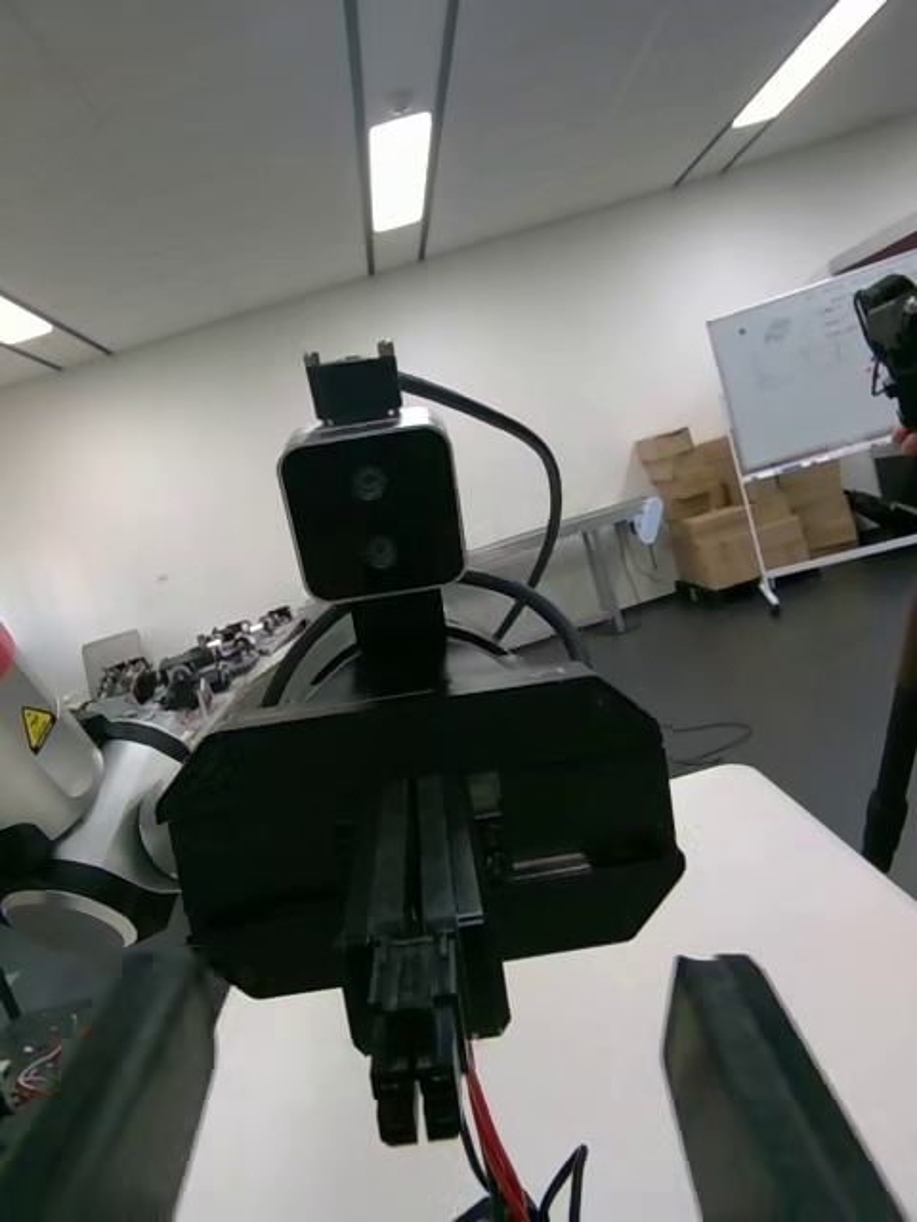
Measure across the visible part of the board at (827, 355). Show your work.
Real size ≈ 84.9 cm
Opposite edges: (808, 286), (851, 442)
Apparent size = √((851 - 808)² + (442 - 286)²) = 162 px
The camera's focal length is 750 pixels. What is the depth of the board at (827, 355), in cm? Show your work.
Depth = focal length × real size / apparent size = 750 × 84.9 / 162 = 393.1 cm
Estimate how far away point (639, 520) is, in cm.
466.8
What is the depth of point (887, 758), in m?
1.052
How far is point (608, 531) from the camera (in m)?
4.862
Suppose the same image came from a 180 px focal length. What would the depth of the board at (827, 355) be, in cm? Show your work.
Depth = focal length × real size / apparent size = 180 × 84.9 / 162 = 94.3 cm
